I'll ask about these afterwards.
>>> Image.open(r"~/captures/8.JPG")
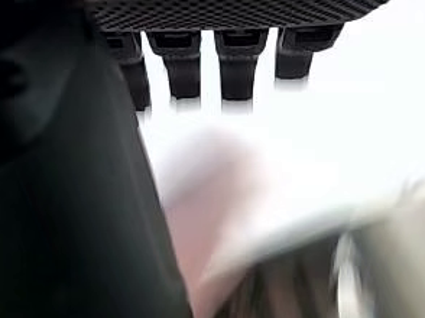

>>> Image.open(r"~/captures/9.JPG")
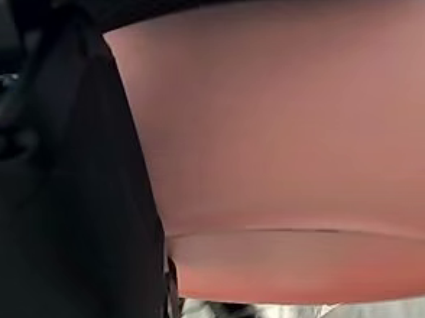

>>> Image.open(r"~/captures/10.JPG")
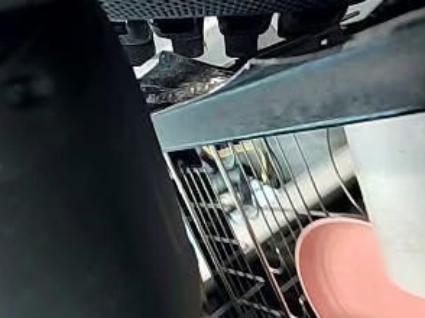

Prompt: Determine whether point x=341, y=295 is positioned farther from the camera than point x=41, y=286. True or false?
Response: true

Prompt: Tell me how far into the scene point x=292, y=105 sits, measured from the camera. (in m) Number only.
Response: 0.126

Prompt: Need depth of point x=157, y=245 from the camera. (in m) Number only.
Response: 0.065

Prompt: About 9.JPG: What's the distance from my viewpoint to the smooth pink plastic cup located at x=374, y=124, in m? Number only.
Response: 0.102

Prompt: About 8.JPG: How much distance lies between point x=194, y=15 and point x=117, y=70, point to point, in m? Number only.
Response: 0.022

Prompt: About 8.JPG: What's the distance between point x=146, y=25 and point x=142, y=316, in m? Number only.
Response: 0.053

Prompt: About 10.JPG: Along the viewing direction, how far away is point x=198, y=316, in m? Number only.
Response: 0.077

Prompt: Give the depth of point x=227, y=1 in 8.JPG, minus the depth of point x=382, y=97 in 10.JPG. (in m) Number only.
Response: -0.028

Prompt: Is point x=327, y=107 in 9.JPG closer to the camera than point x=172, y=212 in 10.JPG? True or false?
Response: false

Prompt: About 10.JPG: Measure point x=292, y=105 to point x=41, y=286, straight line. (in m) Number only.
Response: 0.089

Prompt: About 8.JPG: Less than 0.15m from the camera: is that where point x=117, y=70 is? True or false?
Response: true

